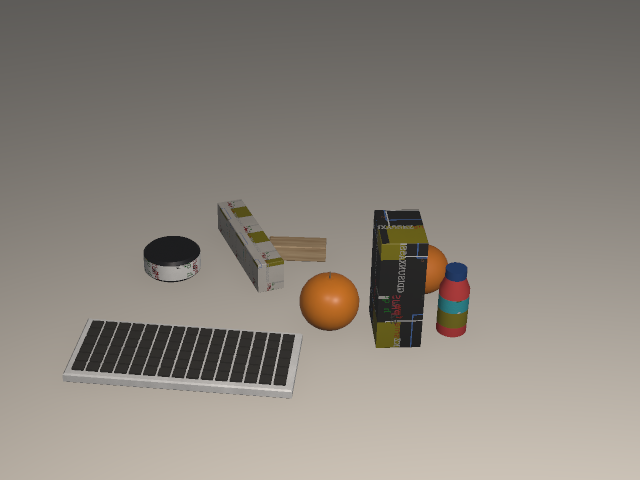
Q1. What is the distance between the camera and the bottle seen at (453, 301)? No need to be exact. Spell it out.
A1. one hundred sixty-four centimetres

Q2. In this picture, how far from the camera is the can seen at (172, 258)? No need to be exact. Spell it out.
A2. one hundred seventy-seven centimetres

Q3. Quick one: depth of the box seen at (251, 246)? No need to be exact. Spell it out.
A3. one hundred seventy-eight centimetres

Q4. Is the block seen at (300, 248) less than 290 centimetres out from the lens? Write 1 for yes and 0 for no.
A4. 1

